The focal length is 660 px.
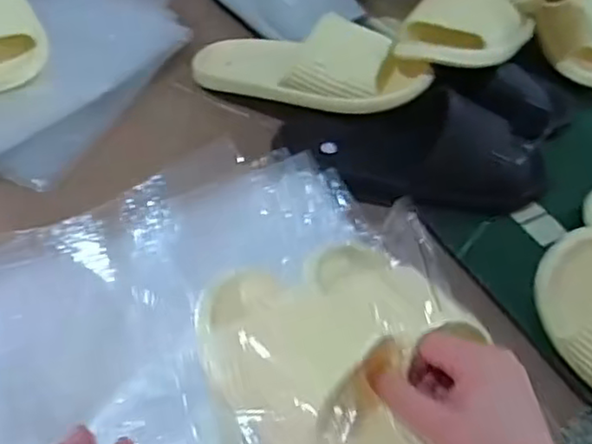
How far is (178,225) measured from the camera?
0.556 meters

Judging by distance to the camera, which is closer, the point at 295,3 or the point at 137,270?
the point at 137,270

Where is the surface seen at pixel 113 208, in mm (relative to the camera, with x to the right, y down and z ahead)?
(-150, -12, 536)

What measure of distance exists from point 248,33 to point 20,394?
0.541m

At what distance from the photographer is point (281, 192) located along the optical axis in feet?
1.897

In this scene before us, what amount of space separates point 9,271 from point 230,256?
176mm

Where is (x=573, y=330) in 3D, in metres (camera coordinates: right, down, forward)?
(0.218, 0.085, 0.540)

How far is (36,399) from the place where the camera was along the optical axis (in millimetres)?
466

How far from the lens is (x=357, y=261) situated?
0.503 m

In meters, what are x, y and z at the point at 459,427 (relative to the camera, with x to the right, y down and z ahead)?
(0.098, 0.123, 0.414)

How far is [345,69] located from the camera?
0.659 metres

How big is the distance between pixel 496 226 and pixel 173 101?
377mm

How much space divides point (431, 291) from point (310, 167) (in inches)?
6.81

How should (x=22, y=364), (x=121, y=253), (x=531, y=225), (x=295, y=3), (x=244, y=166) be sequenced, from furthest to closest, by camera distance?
(x=295, y=3)
(x=531, y=225)
(x=244, y=166)
(x=121, y=253)
(x=22, y=364)

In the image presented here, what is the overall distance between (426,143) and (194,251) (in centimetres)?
27.1

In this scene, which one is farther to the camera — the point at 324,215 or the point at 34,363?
the point at 324,215

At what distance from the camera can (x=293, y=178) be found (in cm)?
58.7

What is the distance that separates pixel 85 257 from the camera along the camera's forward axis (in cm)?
51.1

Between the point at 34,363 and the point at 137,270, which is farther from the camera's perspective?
the point at 137,270

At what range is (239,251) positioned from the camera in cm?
56.3

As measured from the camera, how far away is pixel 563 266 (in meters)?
0.543

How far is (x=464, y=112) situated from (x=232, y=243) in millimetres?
276

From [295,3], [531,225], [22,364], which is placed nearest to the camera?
[22,364]
